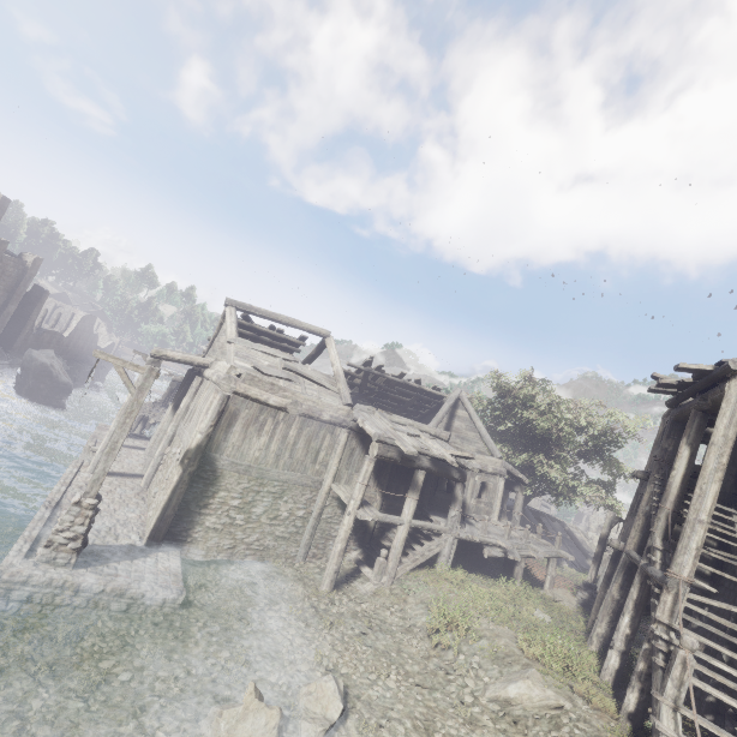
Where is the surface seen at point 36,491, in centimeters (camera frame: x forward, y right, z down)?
(1452, -1247, 465)

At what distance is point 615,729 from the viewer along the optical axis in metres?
7.88

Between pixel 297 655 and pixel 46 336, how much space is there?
176 feet

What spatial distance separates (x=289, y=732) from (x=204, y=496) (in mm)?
7295

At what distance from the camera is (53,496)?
39.6ft

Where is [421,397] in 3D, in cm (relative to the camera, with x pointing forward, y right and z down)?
(2391, 332, 188)

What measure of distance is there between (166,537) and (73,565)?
9.26 feet

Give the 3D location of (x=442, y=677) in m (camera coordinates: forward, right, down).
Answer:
(9.54, 1.83, 7.68)

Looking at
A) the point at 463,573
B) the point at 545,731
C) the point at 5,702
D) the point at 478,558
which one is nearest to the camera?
the point at 5,702

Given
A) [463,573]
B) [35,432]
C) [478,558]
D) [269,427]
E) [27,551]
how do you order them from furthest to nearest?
[35,432]
[478,558]
[463,573]
[269,427]
[27,551]

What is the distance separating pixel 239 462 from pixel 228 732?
7.55 m

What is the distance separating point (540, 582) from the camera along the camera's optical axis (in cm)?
2090

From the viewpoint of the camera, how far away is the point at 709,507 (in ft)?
28.8

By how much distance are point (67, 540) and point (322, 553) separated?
828cm

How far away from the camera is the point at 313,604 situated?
11.7 metres

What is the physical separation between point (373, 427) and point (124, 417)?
24.8 ft

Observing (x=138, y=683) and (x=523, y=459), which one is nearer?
(x=138, y=683)

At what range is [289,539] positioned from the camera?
46.6 ft

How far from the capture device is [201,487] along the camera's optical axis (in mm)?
12612

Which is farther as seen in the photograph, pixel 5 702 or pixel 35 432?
pixel 35 432

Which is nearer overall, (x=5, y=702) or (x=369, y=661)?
(x=5, y=702)

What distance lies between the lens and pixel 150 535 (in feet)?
38.4

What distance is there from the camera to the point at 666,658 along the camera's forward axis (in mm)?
7875
